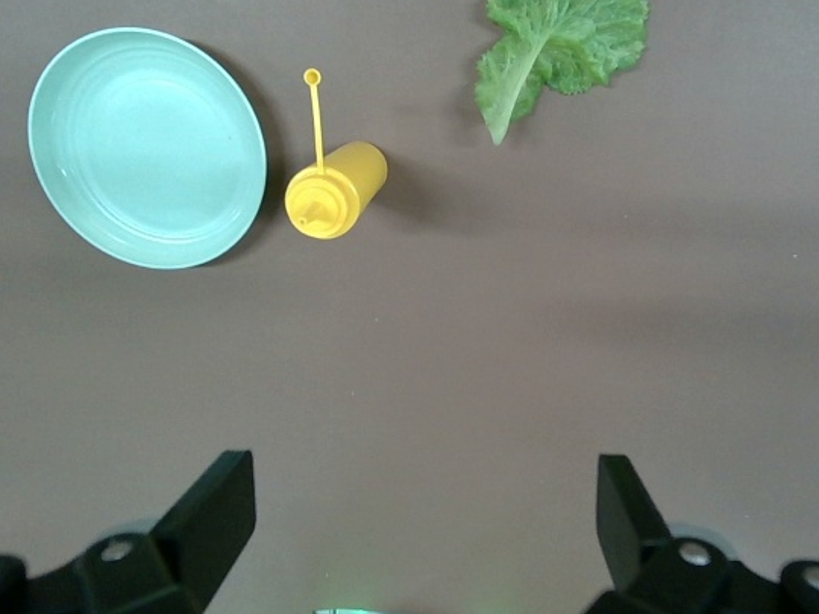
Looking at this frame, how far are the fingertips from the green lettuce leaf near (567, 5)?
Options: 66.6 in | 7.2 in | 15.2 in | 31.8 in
15.2 in
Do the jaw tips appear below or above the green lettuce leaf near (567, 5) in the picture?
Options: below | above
below
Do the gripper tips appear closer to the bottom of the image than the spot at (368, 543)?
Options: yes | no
no
